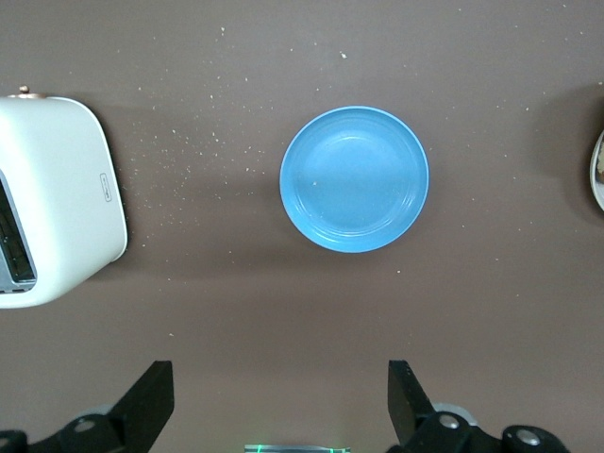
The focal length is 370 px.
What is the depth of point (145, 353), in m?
0.612
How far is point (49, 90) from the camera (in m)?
0.481
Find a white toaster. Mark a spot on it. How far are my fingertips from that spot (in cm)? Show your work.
Where the fingertips would meet: at (282, 368), depth ≈ 16.4 cm
White toaster: at (63, 231), depth ≈ 39.4 cm
Forward = object depth - fingertip depth = 39.4 - 16.4 = 23.0 cm
Right of the fingertips ≈ -25.2 cm
Down from the fingertips ≈ -6.1 cm
Distance = √(forward² + right² + down²) = √(23.0² + (-25.2)² + (-6.1)²) = 34.7 cm
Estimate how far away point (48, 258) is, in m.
0.382
